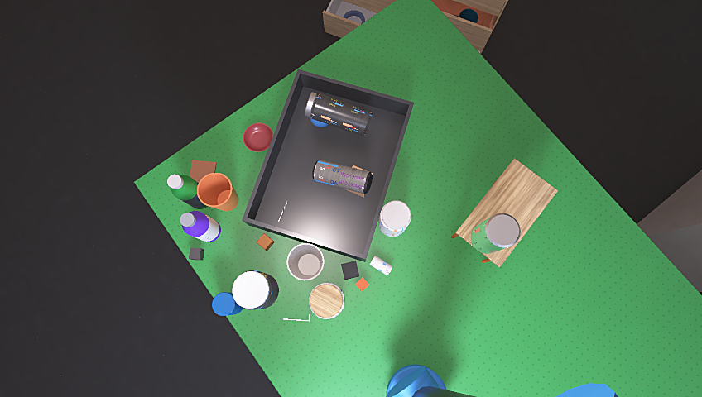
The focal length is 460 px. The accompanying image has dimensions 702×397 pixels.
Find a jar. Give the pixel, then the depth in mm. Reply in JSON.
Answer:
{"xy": [394, 218], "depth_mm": 1030}

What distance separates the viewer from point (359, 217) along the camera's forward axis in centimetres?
114.6

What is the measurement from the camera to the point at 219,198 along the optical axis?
3.800 feet

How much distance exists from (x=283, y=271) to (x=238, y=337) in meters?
0.862

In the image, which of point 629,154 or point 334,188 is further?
point 629,154

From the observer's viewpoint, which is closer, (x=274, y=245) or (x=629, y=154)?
(x=274, y=245)

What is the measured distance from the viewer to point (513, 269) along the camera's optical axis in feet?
3.670

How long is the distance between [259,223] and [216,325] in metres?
0.958

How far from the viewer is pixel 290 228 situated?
3.744ft

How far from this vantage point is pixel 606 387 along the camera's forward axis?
41.8 centimetres

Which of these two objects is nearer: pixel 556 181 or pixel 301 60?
pixel 556 181

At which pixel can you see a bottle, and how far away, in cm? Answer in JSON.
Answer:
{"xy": [185, 190], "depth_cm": 102.3}

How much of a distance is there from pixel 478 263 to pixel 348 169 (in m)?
0.391

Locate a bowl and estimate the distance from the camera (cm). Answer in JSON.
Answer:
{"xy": [257, 137], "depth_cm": 119.2}

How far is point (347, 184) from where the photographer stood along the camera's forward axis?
1065 millimetres

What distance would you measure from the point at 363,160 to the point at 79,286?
55.83 inches

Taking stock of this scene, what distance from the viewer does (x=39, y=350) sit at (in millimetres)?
1838

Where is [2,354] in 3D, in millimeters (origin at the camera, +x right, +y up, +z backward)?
(-1378, -616, -1836)

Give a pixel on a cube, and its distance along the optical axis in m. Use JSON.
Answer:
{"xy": [196, 254], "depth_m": 1.106}

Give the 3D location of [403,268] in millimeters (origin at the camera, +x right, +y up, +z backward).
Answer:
(127, -169, -1121)

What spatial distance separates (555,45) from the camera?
2109 mm
